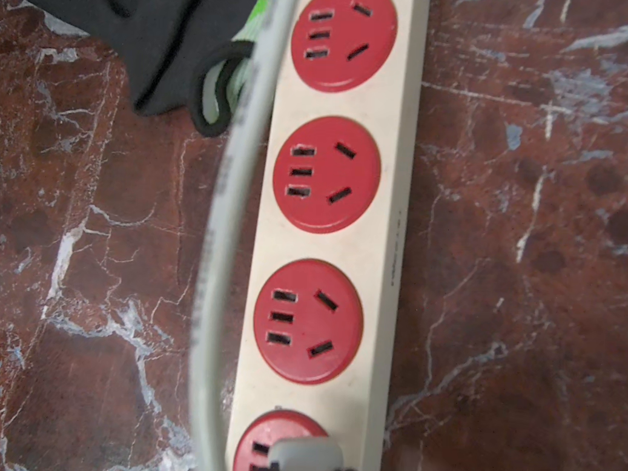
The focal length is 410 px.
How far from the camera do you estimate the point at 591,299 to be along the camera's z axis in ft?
0.421

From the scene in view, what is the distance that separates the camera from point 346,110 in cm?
13.6

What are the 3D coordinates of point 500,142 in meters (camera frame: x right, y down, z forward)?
(0.065, -0.030, 0.146)

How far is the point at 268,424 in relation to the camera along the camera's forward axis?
125 millimetres

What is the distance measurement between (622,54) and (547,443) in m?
0.118

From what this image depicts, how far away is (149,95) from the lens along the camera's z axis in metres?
0.197

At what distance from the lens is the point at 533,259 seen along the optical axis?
13.6 cm

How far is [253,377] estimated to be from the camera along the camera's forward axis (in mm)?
131

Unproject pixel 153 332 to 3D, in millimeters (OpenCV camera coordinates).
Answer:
(-74, 42, 185)

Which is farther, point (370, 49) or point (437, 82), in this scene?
point (437, 82)

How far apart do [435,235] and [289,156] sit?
0.191 feet

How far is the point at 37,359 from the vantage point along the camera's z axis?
20.9 cm

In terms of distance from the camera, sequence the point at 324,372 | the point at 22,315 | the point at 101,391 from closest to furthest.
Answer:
the point at 324,372 < the point at 101,391 < the point at 22,315

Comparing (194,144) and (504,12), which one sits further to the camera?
(194,144)

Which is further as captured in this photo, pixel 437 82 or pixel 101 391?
pixel 101 391

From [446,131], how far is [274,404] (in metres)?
0.108

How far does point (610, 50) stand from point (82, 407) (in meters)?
0.255

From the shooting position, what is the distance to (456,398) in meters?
0.137

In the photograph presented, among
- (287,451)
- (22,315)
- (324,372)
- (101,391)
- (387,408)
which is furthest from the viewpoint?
(22,315)

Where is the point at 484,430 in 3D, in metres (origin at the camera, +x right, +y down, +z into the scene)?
(0.055, 0.059, 0.132)

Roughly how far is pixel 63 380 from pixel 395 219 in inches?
7.17

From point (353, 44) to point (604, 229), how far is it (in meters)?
0.097

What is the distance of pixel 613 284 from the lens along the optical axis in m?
0.127
